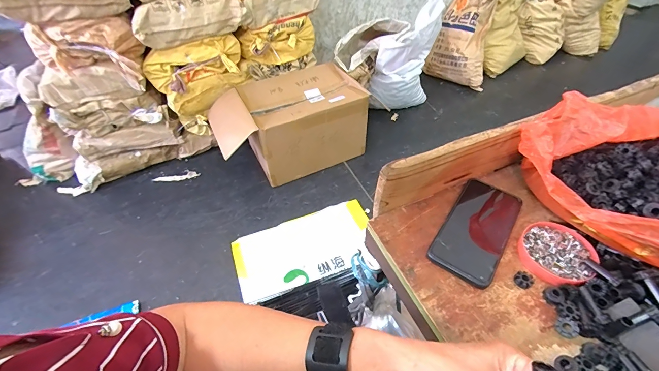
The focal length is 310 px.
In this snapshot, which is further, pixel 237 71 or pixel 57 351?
pixel 237 71

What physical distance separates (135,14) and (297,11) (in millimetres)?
673

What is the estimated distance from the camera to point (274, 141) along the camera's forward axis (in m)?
1.365

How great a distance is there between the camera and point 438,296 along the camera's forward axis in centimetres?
35.3

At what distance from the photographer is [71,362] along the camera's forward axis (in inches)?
7.17

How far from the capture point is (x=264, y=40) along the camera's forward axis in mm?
1472

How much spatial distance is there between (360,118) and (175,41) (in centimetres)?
91.0

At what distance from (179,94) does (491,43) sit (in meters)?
2.052

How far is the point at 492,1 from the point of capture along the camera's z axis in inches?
79.76

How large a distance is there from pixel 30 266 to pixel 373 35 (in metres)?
2.081

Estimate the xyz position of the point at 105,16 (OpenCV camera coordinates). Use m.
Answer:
(-0.905, -0.685, 1.243)

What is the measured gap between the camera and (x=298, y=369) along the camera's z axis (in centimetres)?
24.9

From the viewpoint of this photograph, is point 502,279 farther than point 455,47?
No

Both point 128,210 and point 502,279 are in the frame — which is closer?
point 502,279

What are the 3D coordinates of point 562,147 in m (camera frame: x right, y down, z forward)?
(0.308, -0.050, 0.406)

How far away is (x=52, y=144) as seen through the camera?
1.621 meters

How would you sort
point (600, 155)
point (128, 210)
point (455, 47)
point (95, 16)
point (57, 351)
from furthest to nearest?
point (455, 47) → point (128, 210) → point (95, 16) → point (600, 155) → point (57, 351)

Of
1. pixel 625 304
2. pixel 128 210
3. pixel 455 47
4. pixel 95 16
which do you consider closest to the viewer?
pixel 625 304

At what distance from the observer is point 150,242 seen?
140.2cm

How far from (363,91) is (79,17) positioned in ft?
4.043

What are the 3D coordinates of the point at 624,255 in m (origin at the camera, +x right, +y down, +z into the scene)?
(0.331, 0.078, 0.344)

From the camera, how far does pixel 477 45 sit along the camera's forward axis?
80.53 inches

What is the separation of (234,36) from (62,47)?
2.391ft
